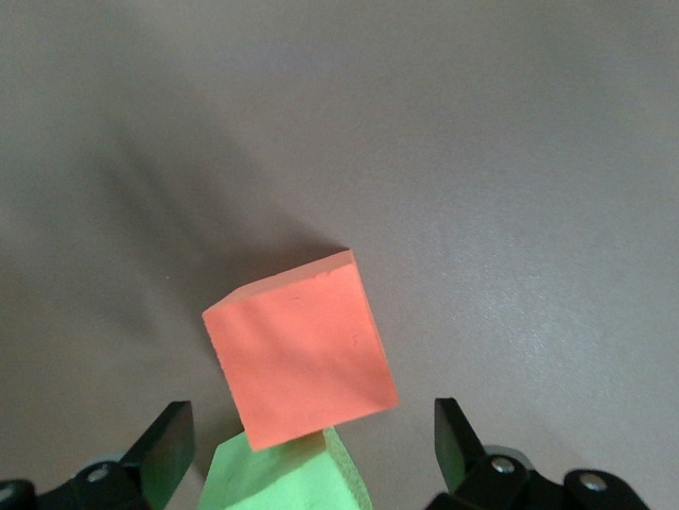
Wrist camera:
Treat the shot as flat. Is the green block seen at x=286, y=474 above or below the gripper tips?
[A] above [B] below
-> [B] below
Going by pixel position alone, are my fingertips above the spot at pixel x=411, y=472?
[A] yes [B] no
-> [A] yes
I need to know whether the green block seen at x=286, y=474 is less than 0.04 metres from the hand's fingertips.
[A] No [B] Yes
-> [B] Yes
